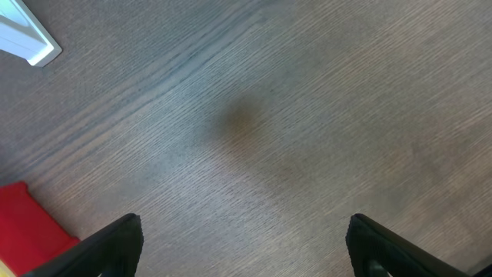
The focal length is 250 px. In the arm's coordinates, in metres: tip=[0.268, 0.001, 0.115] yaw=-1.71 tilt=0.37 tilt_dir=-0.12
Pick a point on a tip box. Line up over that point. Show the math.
Tip box: at (22, 219)
Spot straight below the gripper: (247, 155)
Gap right in the picture: about -0.190 m
Gap up in the picture: about -0.056 m
Picture right, in the arm's axes = (cos(yaw), sin(yaw)) = (cos(-1.71), sin(-1.71)) = (-0.139, -0.990)
Picture up, in the arm's axes = (-sin(yaw), cos(yaw)) = (0.990, -0.139)
Move = gap right * picture right + gap up * picture up = -0.190 * (-0.139, -0.990) + (-0.056) * (0.990, -0.139) = (-0.029, 0.196) m
Target = tip + move = (0.268, 0.001) + (-0.029, 0.196) = (0.239, 0.197) m
Distance to move = sqrt((-0.029)^2 + 0.196^2) = 0.198 m
Lined up before the move (within 0.02 m)? 0.198 >= 0.02, so no
